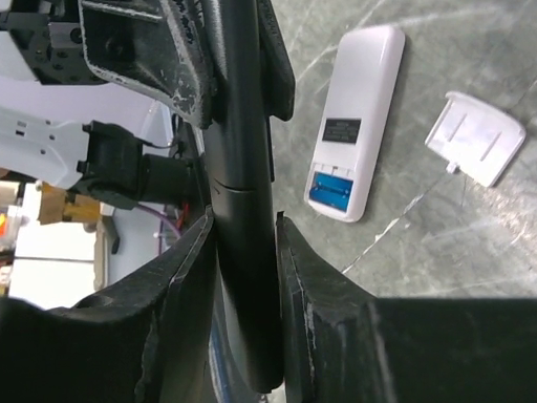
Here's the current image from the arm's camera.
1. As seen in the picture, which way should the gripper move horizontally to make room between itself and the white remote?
Left
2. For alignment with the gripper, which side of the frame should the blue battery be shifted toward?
Left
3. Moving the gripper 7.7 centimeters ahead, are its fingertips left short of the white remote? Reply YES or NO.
YES
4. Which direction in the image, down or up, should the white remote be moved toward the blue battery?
Down
